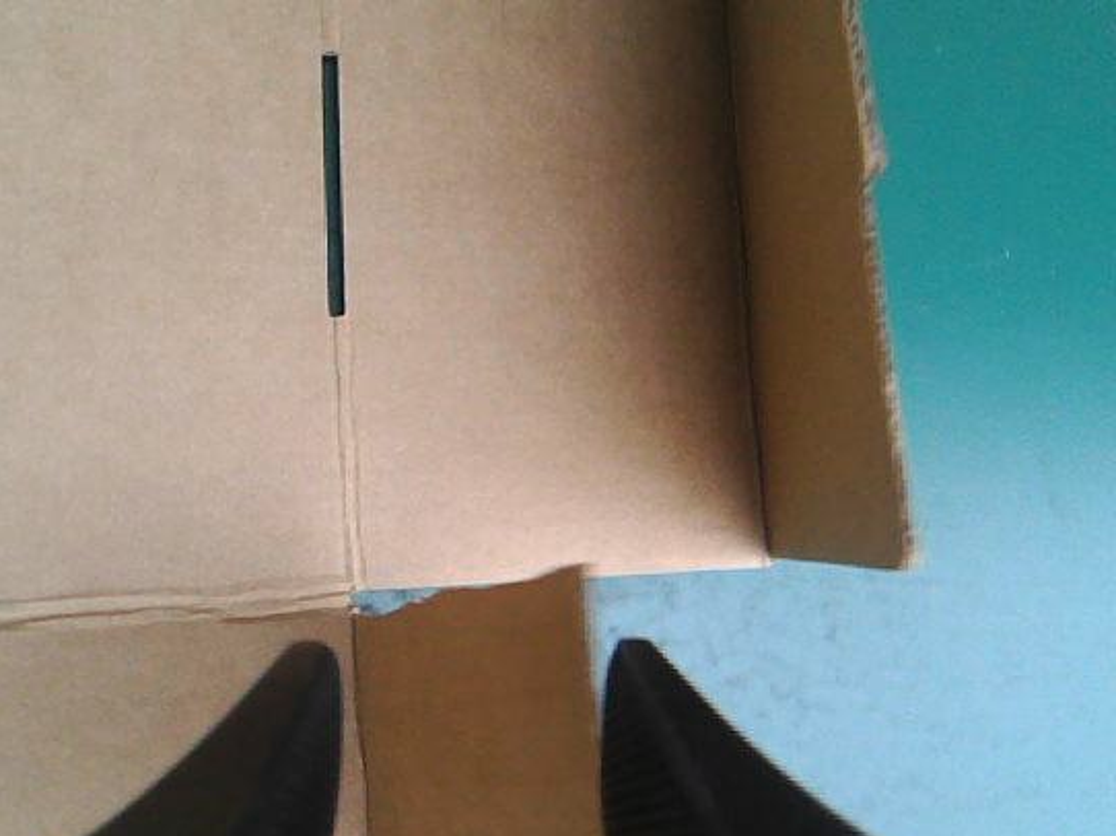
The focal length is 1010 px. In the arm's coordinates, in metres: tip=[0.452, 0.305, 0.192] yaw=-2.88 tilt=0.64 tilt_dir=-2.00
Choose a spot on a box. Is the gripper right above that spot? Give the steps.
Box: pixel (112, 464)
Spot straight below the gripper: (252, 643)
Error right in the image ≈ -0.030 m
Error up in the image ≈ 0.036 m
Image right, in the arm's axes = (cos(yaw), sin(yaw)) = (cos(-2.88), sin(-2.88)) = (-0.966, -0.259)
Image up, in the arm's axes = (-sin(yaw), cos(yaw)) = (0.259, -0.966)
Move = error right × image right + error up × image up = -0.030 × (-0.966, -0.259) + 0.036 × (0.259, -0.966) = (0.038, -0.027) m
New position = tip + move = (0.452, 0.305) + (0.038, -0.027) = (0.490, 0.278) m
Distance to move = √(0.038² + (-0.027)²) = 0.047 m
Lined up (within 0.02 m)? 0.047 ≥ 0.02, so no
